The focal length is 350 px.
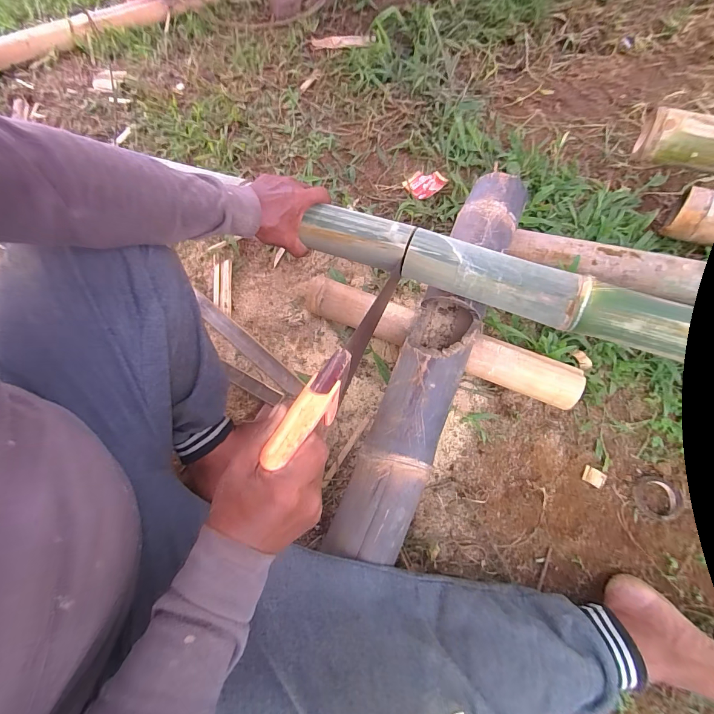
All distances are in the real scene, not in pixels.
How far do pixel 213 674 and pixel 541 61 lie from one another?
53.79 inches

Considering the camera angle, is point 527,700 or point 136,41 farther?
point 136,41

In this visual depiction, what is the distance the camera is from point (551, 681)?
384 millimetres

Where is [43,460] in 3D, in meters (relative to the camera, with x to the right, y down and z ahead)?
(-0.230, 0.076, 0.254)

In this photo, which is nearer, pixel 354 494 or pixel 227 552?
pixel 227 552

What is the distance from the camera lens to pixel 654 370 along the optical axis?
59.1 centimetres

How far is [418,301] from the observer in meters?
0.702

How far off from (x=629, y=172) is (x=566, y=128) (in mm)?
179

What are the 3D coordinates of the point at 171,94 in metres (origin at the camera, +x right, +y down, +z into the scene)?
(-0.490, -0.692, 0.914)

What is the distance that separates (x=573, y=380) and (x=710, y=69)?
1.058 meters

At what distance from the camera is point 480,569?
52.2 cm

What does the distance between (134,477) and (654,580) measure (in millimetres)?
710

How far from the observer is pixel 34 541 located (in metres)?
0.220

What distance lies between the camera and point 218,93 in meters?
0.875

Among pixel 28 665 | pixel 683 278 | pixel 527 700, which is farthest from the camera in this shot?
pixel 683 278

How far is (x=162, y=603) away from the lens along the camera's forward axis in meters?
0.253

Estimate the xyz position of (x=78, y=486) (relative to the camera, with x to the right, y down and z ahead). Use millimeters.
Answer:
(-220, 102, 273)

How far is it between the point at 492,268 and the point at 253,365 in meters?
0.447

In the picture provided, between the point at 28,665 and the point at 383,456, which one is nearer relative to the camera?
the point at 28,665

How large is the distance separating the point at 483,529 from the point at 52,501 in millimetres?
537

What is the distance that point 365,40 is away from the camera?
0.967 meters

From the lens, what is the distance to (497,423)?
23.87 inches

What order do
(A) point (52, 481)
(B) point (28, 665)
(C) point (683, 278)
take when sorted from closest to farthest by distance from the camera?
1. (B) point (28, 665)
2. (A) point (52, 481)
3. (C) point (683, 278)
